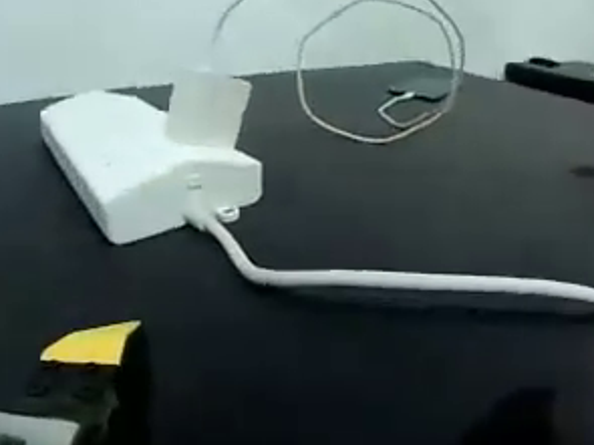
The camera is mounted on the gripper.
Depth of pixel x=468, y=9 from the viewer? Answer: About 95.8 cm.
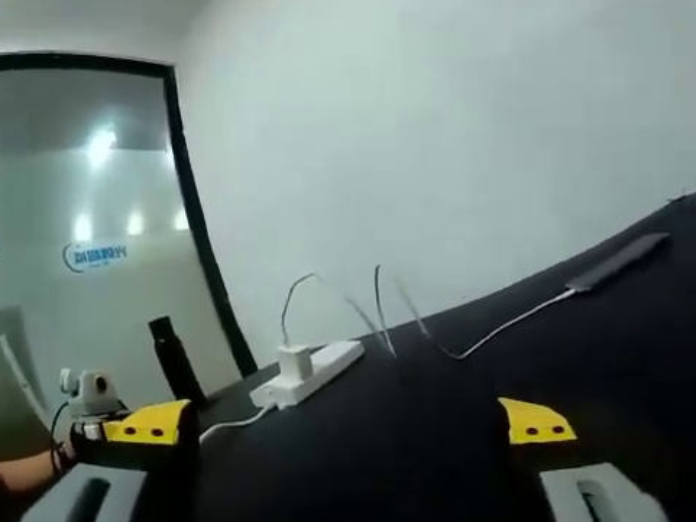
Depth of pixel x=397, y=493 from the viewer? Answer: About 12.9 cm.
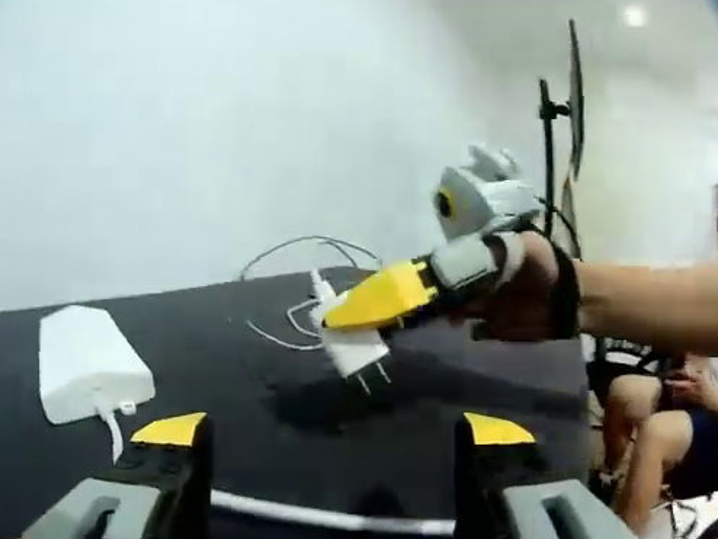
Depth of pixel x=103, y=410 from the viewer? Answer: About 14.7 cm.
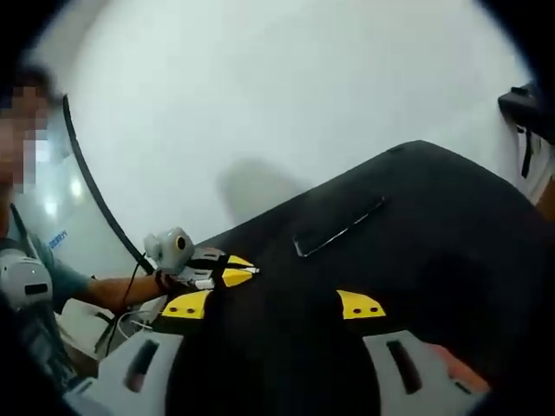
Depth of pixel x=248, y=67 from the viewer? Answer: About 36.8 cm.
